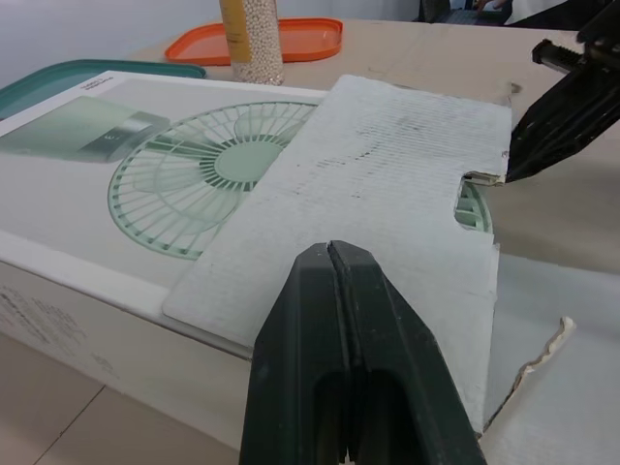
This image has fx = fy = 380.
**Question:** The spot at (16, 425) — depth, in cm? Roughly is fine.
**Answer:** about 17 centimeters

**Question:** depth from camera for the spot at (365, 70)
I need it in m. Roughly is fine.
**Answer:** about 0.49 meters

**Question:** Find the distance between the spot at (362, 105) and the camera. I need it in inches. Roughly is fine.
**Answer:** about 7 inches

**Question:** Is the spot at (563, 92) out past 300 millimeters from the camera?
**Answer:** no

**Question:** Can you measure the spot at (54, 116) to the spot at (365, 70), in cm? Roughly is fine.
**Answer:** about 38 centimeters

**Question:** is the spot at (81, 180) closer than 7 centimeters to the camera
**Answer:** no

